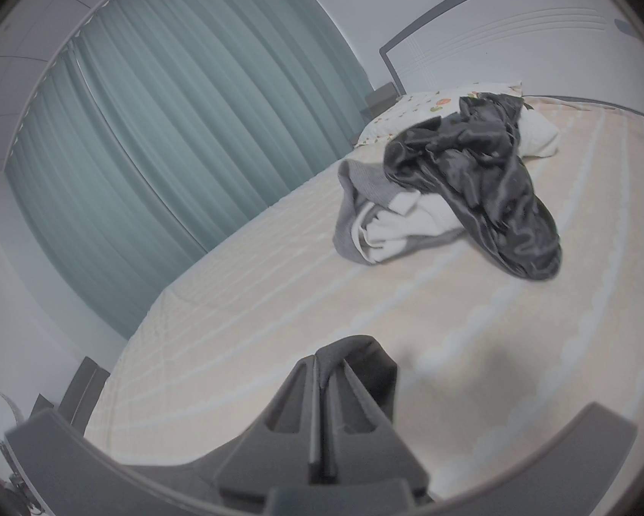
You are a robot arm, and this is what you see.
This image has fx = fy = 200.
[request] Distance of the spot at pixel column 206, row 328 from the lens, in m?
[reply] 0.372 m.
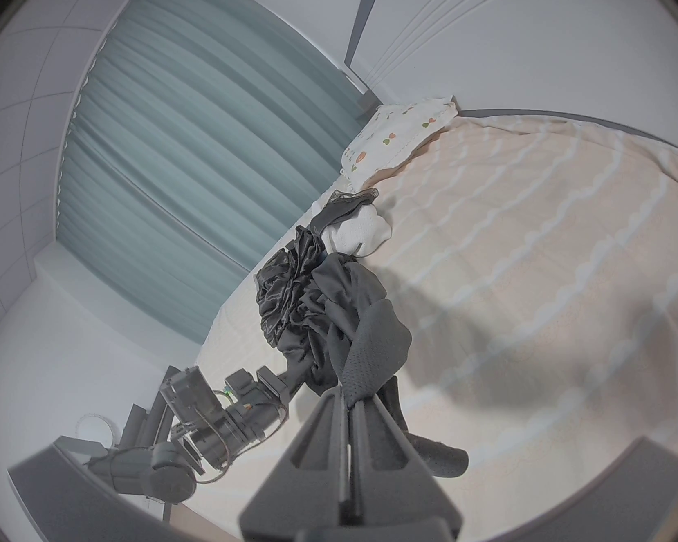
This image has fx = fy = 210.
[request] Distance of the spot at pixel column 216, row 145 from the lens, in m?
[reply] 1.304 m.
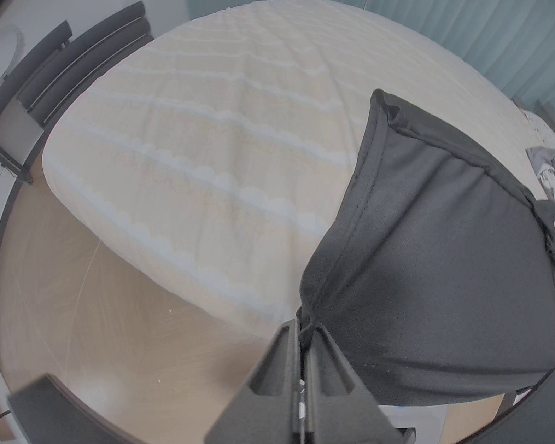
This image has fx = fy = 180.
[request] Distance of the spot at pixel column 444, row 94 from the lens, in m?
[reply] 0.254 m.
